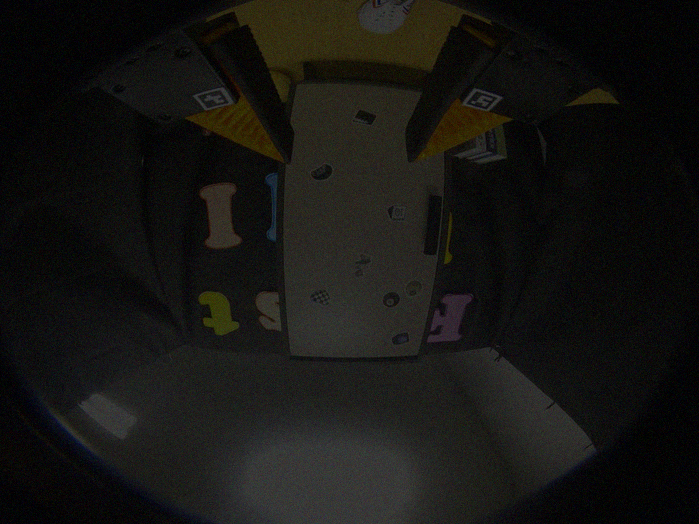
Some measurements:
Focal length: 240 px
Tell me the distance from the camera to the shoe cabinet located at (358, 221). The estimated depth of the shoe cabinet located at (358, 221) from the camera is 50 centimetres.
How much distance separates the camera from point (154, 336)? Relative to the camera, point (154, 336) sits at a depth of 78 centimetres.
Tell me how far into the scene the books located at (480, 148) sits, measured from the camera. The books located at (480, 148) lie at roughly 55 centimetres from the camera.
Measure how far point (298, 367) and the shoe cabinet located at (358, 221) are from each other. A string stretched from point (298, 367) to the shoe cabinet located at (358, 221) would measure 228 centimetres.
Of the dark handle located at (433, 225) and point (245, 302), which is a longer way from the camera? Of the two, the dark handle located at (433, 225) and point (245, 302), the farther is point (245, 302).
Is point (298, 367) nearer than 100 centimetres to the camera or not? No.
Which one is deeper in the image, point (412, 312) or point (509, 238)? When point (509, 238) and point (412, 312) are compared by camera distance, the farther is point (509, 238).
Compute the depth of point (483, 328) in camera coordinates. Point (483, 328) sits 112 centimetres from the camera.
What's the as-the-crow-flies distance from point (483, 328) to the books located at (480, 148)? Point (483, 328) and the books located at (480, 148) are 104 centimetres apart.
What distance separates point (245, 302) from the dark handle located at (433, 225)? The distance separating point (245, 302) and the dark handle located at (433, 225) is roughly 84 centimetres.
